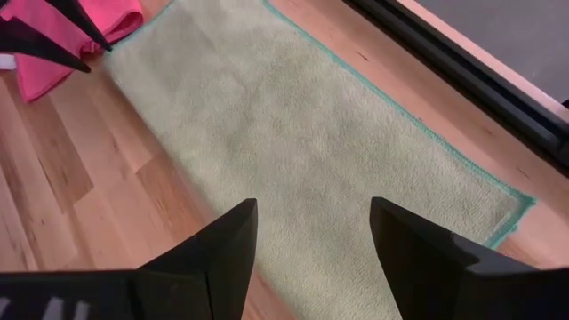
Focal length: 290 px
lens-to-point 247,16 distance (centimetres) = 31.8
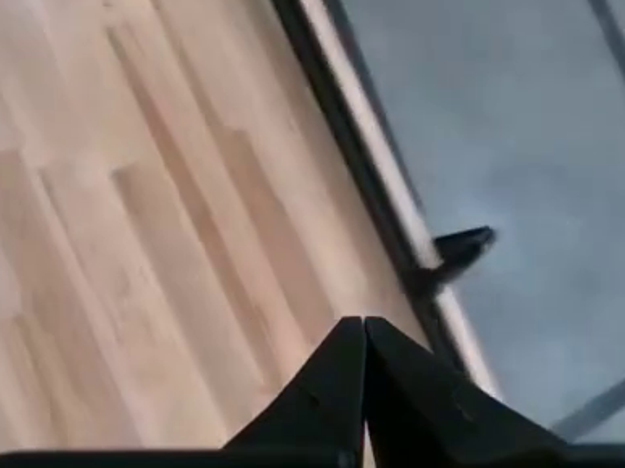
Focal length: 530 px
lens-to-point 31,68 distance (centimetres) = 41.6
